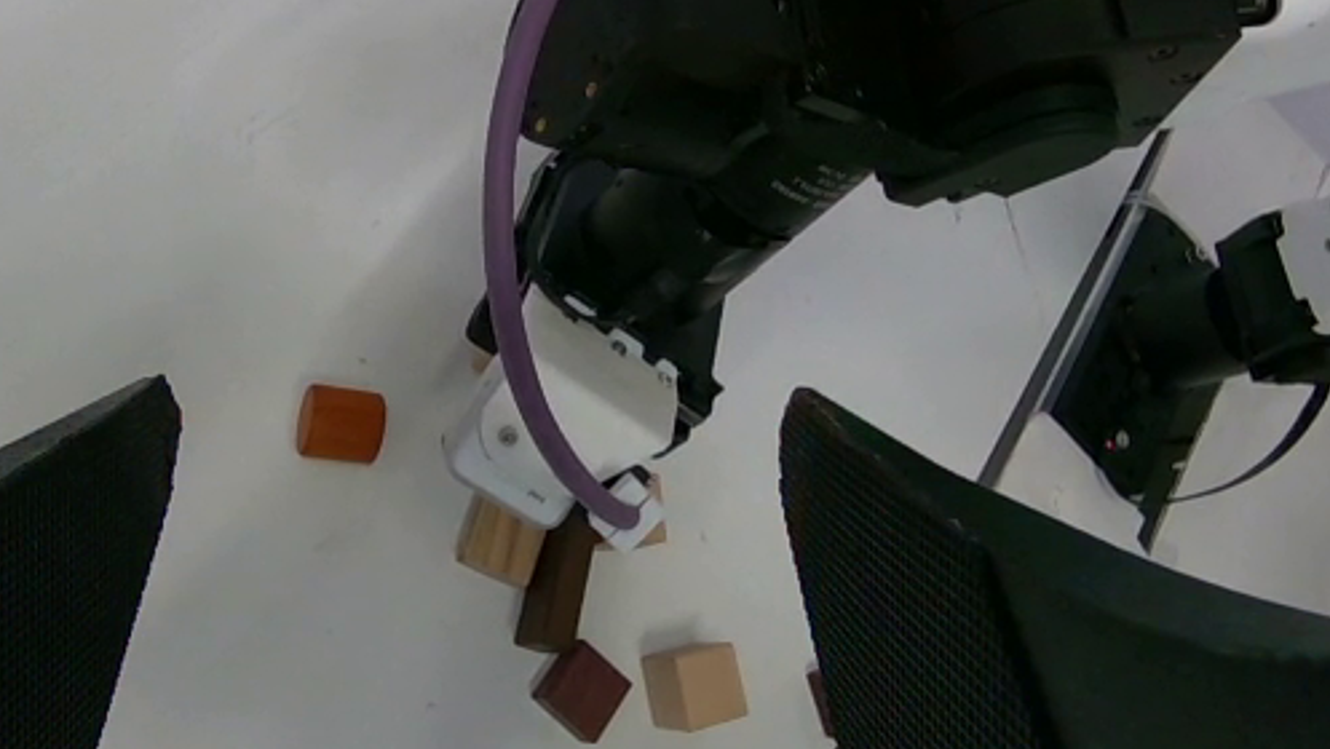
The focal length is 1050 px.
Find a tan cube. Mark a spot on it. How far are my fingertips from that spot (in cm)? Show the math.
Where the fingertips would meet: at (471, 404), depth ≈ 14.9 cm
Tan cube: at (691, 680), depth ≈ 43.3 cm
Forward = object depth − fingertip depth = 43.3 − 14.9 = 28.4 cm
Right of the fingertips ≈ 8.0 cm
Down from the fingertips ≈ 14.9 cm
Total distance = √(forward² + right² + down²) = √(28.4² + 8.0² + 14.9²) = 33.1 cm
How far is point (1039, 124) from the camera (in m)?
0.251
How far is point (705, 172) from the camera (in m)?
0.299
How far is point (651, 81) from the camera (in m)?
0.262
